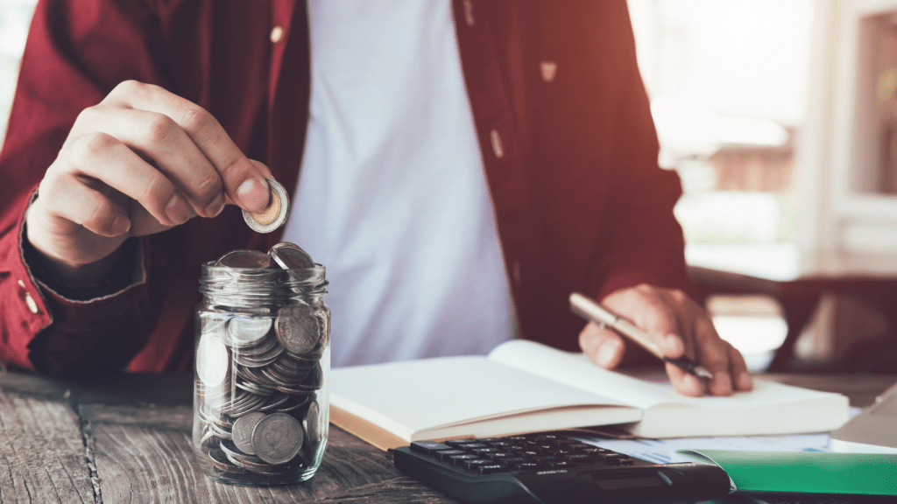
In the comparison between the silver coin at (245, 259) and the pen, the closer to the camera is the silver coin.
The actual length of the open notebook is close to 0.294 meters.
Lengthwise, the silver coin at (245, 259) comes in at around 0.025 meters.
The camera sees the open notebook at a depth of 0.656 meters.
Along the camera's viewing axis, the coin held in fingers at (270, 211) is 0.600 meters out.
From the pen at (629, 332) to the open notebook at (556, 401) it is 0.132 meters.
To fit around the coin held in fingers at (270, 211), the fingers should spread 0.025 meters.
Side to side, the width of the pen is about 0.009 meters.
